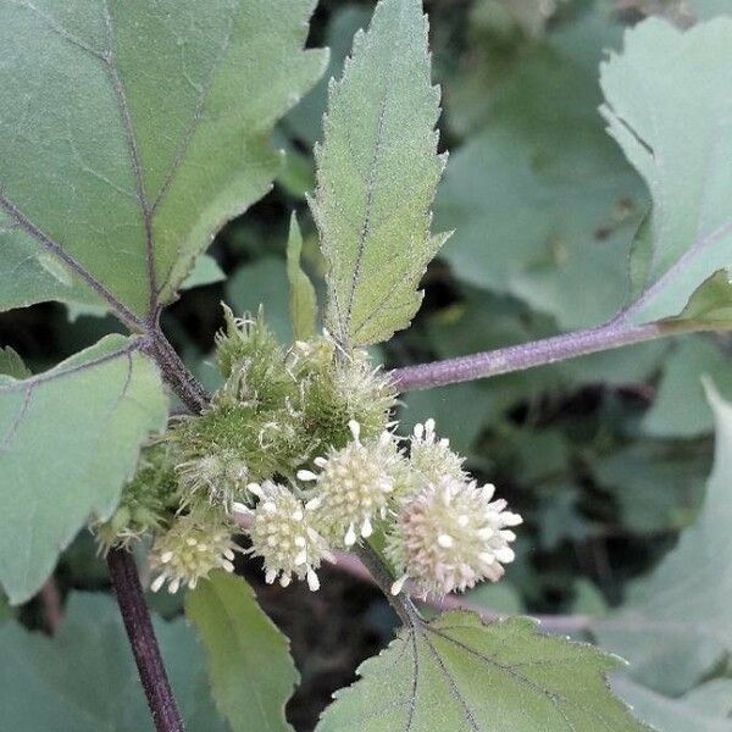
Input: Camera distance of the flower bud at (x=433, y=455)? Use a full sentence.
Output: In this image, the depth of the flower bud at (x=433, y=455) is roughly 12.2 centimetres.
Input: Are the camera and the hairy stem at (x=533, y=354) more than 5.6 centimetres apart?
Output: Yes.
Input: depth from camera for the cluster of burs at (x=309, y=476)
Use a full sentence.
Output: The distance between the camera and the cluster of burs at (x=309, y=476) comes out to 11.9 centimetres.
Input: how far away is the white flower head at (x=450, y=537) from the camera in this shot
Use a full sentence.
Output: The distance between the lens and the white flower head at (x=450, y=537) is 11.5 centimetres.
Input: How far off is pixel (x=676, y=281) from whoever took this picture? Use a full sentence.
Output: The depth of pixel (x=676, y=281) is 14.5 centimetres.
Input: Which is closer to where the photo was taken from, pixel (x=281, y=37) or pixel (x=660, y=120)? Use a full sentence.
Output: In the depth comparison of pixel (x=281, y=37) and pixel (x=660, y=120), the closer one is pixel (x=281, y=37).
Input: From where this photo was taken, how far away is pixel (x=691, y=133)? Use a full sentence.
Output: By my estimate, pixel (x=691, y=133) is 15.2 centimetres from the camera.
